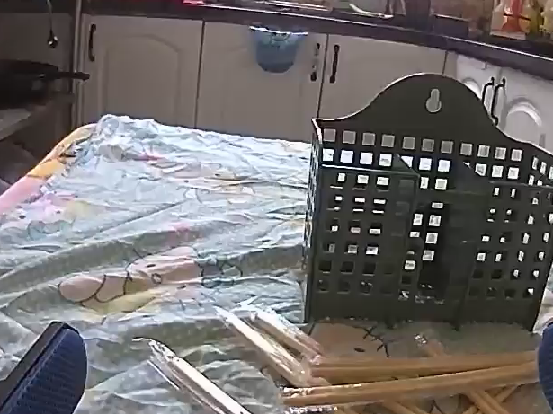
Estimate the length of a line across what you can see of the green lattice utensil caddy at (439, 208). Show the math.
Actual size ≈ 17.5 cm
Opposite edges: (436, 320), (443, 76)
Size in the image = √((443 - 436)² + (320 - 76)²) = 244 px
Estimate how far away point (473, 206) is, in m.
0.344
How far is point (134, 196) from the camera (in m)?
0.530
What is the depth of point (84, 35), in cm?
172.1
